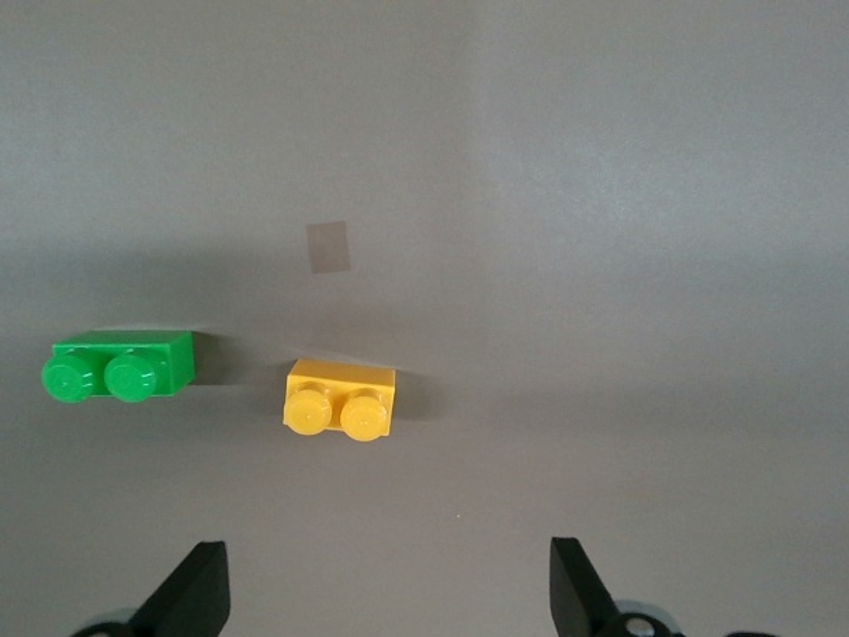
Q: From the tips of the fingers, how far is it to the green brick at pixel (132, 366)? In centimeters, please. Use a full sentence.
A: Measured at the fingertips, my distance to the green brick at pixel (132, 366) is 19.3 cm.
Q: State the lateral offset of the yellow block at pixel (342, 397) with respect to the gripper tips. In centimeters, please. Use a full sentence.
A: The left-right offset of the yellow block at pixel (342, 397) with respect to the end effector is 3.8 cm to the left.
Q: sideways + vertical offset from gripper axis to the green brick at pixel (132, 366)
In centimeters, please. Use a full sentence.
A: To center the green brick at pixel (132, 366) on the tool axis, the gripper moves 14.3 cm to the left and 4.0 cm up.
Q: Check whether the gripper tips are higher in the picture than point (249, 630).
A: Yes.
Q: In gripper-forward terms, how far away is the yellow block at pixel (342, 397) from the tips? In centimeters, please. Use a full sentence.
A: The forward distance from the fingertips along the gripper's axis to the yellow block at pixel (342, 397) is 15.3 cm.
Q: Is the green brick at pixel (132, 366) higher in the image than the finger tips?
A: Yes.
